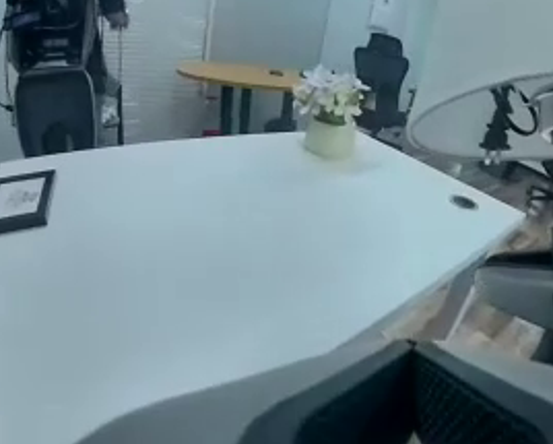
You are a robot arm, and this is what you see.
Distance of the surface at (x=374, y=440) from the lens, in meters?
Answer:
0.084 meters
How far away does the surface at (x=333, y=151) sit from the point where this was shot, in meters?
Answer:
0.676 meters
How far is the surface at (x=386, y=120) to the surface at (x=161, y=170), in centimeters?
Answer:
220.9 centimeters
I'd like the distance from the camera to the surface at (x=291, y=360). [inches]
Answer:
10.7 inches
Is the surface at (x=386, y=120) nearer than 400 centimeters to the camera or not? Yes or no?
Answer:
yes
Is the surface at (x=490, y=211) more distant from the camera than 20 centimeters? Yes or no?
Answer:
yes
